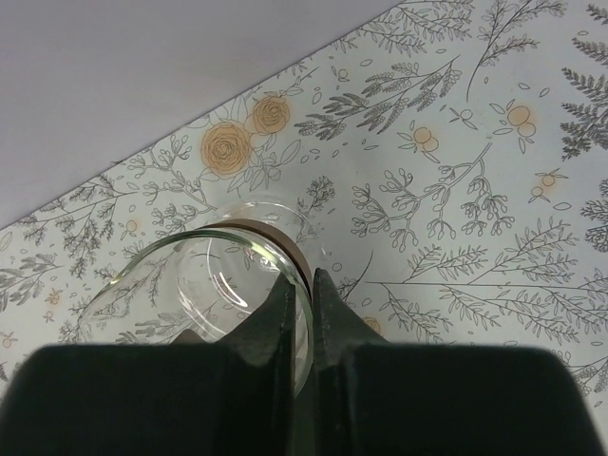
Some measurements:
Input: From this vantage point, how far off is the surface at (490,221), in cm?
Output: The surface at (490,221) appears at a camera distance of 23.1 cm.
Input: Give me the range from the camera to the surface at (523,112). [cm]
Output: The distance between the lens and the surface at (523,112) is 22.6 cm.
Input: Of the surface at (58,334) and the surface at (303,132), which one is farther from the camera?
Output: Between the surface at (303,132) and the surface at (58,334), the one lying at greater depth is the surface at (58,334).
Input: How far is it from the surface at (490,221) over to the surface at (58,334), in cm?
Output: Measured in 3D, the distance from the surface at (490,221) to the surface at (58,334) is 34.1 cm.
Input: The surface at (562,170) closer than 52 cm to the lens? True or false?
Output: True
Input: What is the Euclidean distance between the surface at (349,63) and the surface at (232,92), in cm?
Output: The surface at (349,63) and the surface at (232,92) are 8.4 cm apart.
Input: Quick one: depth of the surface at (349,63), in cm?
Output: Relative to the camera, the surface at (349,63) sits at a depth of 24.8 cm.
Input: What's the camera's distance to the surface at (232,92), in cm?
Output: The range from the camera to the surface at (232,92) is 26.4 cm.
